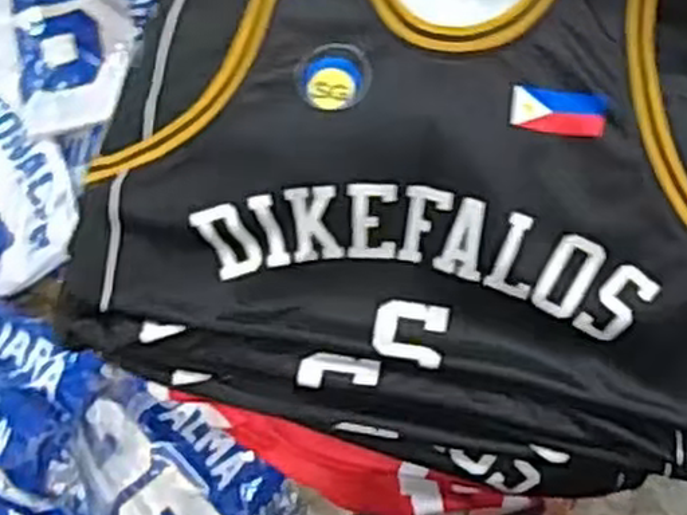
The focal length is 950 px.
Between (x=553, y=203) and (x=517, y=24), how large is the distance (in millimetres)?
134

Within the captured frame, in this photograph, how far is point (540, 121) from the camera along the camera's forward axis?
2.209ft

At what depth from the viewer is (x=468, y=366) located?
70.7 cm

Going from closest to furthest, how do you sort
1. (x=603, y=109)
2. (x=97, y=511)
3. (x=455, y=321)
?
(x=603, y=109) → (x=455, y=321) → (x=97, y=511)

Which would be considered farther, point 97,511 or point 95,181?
point 97,511

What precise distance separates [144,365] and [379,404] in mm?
188

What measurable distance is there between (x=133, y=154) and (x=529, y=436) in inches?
14.48

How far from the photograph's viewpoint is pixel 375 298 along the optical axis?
0.734m

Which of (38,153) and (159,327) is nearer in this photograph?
(159,327)

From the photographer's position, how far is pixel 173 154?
0.716 meters

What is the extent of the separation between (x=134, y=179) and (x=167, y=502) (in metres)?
0.580

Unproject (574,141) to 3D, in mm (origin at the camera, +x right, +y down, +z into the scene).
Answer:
(170, -85, 673)

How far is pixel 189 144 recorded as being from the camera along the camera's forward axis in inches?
28.00

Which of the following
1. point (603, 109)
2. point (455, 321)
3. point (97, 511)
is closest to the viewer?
point (603, 109)

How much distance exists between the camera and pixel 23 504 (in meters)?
1.197

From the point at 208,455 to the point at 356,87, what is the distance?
0.648m

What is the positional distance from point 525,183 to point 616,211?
70 mm

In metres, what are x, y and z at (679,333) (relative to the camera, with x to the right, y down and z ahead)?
(0.243, 0.055, 0.668)

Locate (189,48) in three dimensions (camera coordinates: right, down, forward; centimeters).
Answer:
(-11.7, -16.2, 73.6)

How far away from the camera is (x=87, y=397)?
119.6 centimetres

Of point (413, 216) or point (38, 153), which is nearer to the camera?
point (413, 216)

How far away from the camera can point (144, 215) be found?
2.394ft

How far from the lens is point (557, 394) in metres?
0.707
